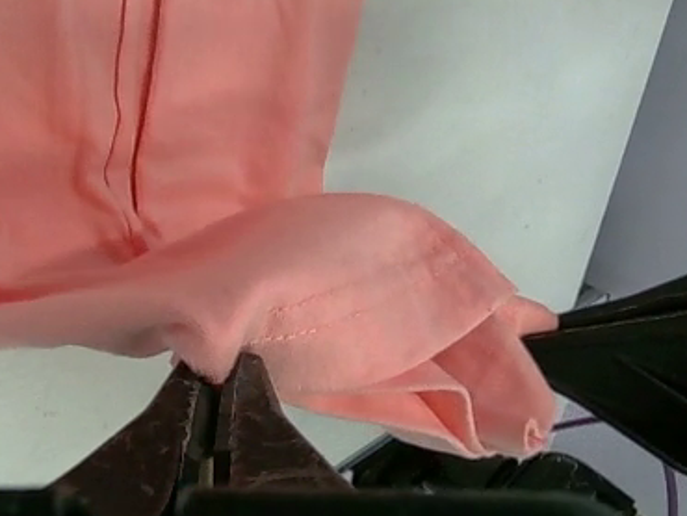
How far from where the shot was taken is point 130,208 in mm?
272

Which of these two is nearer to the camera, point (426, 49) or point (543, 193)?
point (426, 49)

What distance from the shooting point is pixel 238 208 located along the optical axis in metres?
0.32

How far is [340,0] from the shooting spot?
32.5cm

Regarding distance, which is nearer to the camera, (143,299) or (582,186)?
(143,299)

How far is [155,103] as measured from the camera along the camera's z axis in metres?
0.27

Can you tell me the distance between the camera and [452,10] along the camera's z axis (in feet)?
1.29

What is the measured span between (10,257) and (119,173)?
0.05 m

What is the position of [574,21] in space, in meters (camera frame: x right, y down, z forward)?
(0.148, -0.154, 0.501)

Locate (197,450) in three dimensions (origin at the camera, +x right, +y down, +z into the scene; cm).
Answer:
(-1.9, 2.5, 9.2)

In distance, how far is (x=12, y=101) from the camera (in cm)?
22.5

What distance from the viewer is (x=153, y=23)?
256 mm

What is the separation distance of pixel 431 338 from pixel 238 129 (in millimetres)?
153

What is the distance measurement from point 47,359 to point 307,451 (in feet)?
0.72

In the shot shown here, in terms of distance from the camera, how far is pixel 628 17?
0.56 m

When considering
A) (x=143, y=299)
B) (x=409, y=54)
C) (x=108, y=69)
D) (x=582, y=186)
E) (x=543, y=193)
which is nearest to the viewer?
(x=143, y=299)

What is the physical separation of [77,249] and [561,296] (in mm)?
540

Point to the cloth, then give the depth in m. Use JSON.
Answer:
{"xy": [80, 95], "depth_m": 0.243}
